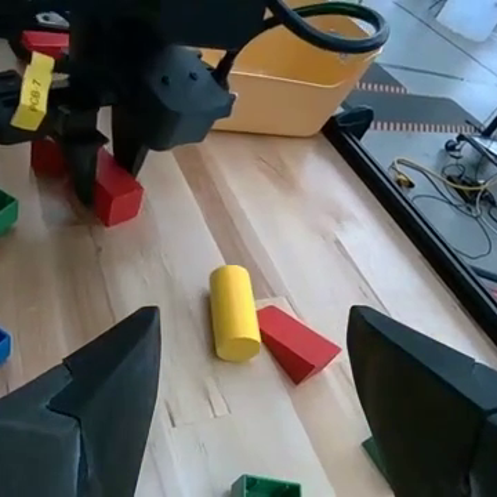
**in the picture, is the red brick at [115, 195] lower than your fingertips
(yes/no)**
No.

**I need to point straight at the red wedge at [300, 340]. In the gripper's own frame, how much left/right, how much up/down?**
2.0in right; 4.2in down.

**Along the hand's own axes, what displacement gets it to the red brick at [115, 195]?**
3.2in left; 0.8in down; 8.8in forward.

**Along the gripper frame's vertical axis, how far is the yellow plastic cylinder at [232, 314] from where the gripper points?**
3.3in down.

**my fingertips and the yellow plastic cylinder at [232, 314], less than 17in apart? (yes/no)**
Yes.

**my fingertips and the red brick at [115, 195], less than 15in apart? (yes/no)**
Yes.

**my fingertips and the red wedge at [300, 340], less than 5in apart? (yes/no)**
No.

